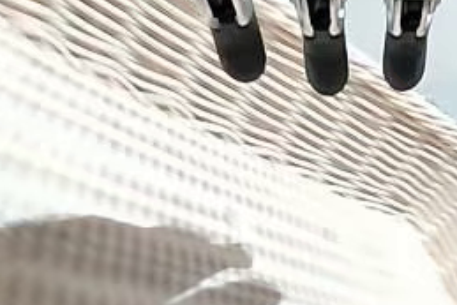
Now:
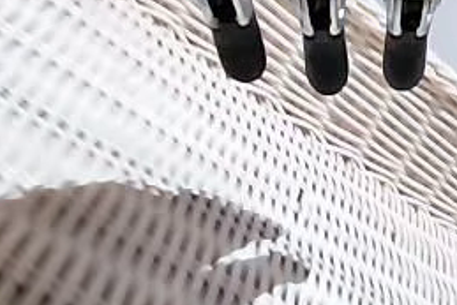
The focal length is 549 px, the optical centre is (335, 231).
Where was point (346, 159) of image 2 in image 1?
[265, 158]
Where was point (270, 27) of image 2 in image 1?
[165, 28]
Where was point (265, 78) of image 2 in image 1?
[167, 84]
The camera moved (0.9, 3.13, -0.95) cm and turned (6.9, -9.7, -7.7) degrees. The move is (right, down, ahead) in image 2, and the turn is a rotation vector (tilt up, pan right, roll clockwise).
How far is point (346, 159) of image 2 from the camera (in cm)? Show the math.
In image 1: (265, 158)
Lens distortion: small
Corrected for the turn = (265, 158) rotated by (-6.9, 9.7, 7.7) degrees = (364, 222)
Shift in y = 222 - 159 = 63 px
Pixels from centre = 222 - 231 = -9 px
Depth = (focal length * move down - pixels from centre * move ahead) / shift = (549 * 3.13 - (-9) * (-0.95)) / 63 = (1718.37 - 8.55) / 63 = 1709.82 / 63 = 27.1 cm
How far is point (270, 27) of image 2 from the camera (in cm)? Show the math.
In image 1: (165, 28)
Lens distortion: small
Corrected for the turn = (165, 28) rotated by (-6.9, 9.7, 7.7) degrees = (289, 92)
Shift in y = 92 - 27 = 65 px
Pixels from centre = 92 - 231 = -139 px
Depth = (focal length * move down - pixels from centre * move ahead) / shift = (549 * 3.13 - (-139) * (-0.95)) / 65 = (1718.37 - 132.05) / 65 = 1586.32 / 65 = 24.4 cm
